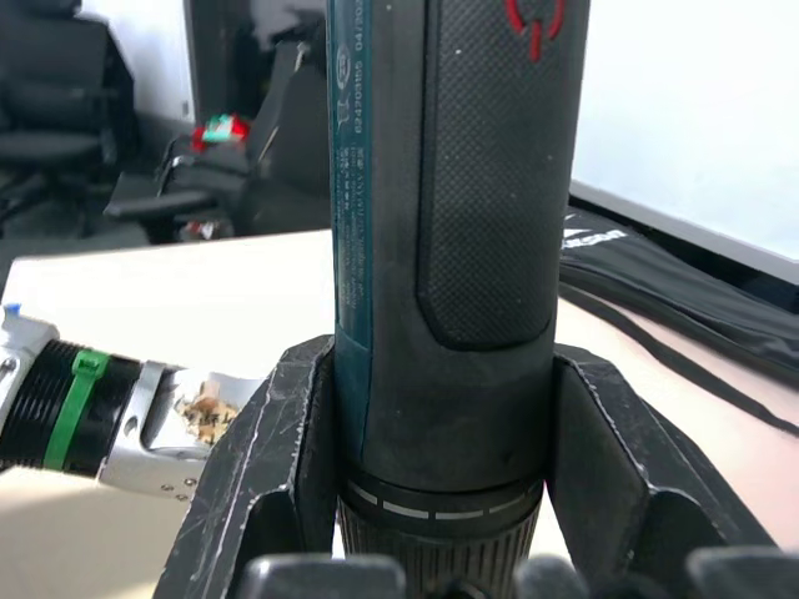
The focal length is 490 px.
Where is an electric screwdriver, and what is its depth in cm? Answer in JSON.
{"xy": [456, 92], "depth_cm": 5.9}
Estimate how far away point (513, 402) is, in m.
0.074
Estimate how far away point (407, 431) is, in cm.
7.2
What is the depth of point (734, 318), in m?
0.553
